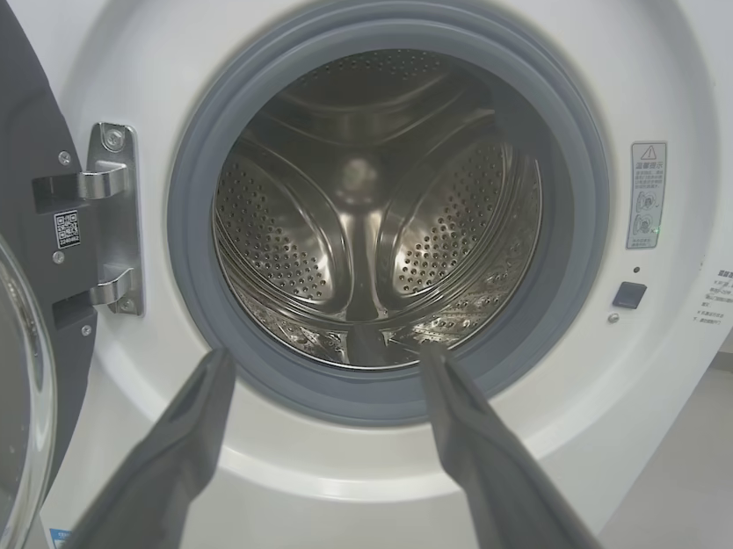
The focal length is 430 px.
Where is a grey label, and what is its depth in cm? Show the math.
Location: (649, 152)
Endpoints: (644, 247), (649, 142)
Size in pixels = sqrt((649 - 644)^2 + (247 - 142)^2) = 105 px
Actual size ≈ 7.9 cm
Distance = focal length * actual size / size in pixels = 430 * 7.9 / 105 = 32.4 cm
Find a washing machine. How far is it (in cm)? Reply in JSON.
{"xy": [341, 168], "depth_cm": 62.6}
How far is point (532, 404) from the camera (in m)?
0.40
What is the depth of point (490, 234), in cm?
67.1
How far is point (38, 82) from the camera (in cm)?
20.7
